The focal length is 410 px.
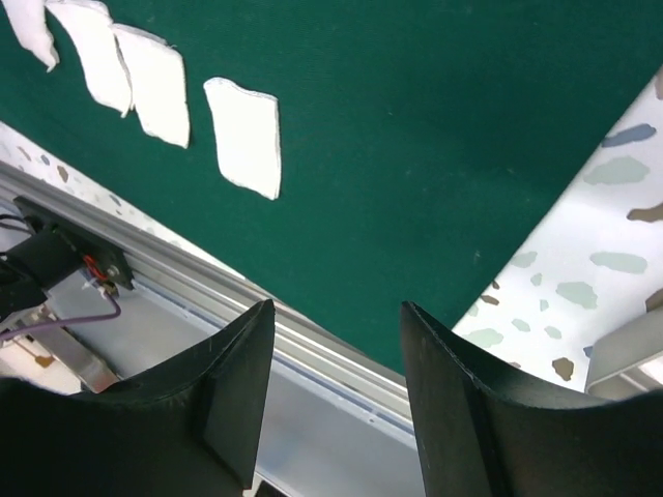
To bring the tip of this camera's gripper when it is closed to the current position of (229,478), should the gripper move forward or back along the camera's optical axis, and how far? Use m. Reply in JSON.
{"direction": "back", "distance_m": 0.061}

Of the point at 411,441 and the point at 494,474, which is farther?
the point at 411,441

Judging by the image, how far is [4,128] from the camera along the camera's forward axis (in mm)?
426

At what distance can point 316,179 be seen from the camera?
236 mm

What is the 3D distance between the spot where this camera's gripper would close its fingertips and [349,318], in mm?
160

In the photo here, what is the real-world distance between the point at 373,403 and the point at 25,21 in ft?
1.323

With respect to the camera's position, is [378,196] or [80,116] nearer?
[378,196]

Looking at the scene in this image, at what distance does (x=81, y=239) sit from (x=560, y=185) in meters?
0.504

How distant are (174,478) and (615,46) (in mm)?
170

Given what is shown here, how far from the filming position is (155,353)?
2.128 feet

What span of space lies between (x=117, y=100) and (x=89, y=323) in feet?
2.034

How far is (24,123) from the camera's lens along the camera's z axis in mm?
388

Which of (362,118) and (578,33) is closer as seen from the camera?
(578,33)

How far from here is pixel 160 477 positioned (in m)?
0.061

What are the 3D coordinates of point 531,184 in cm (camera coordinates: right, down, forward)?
(8.2, -3.0, 17.3)

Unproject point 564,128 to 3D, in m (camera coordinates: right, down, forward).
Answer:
(0.085, -0.048, 0.154)

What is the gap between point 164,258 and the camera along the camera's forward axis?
0.417 metres

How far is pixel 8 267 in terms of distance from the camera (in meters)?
0.441

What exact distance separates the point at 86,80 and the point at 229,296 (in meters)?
0.210

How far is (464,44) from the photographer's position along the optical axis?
15.3cm

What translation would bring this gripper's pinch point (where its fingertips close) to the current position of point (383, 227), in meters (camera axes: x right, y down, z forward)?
(0.026, -0.034, 0.083)

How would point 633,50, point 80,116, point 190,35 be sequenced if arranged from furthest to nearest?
point 80,116, point 190,35, point 633,50

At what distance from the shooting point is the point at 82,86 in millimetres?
298

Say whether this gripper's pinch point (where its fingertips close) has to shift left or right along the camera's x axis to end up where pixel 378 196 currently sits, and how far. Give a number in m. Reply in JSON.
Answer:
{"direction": "right", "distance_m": 0.022}

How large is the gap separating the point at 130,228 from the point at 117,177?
77mm

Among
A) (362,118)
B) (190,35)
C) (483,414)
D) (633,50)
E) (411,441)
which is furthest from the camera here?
(411,441)

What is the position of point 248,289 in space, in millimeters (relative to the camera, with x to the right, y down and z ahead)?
(-82, 31, 366)
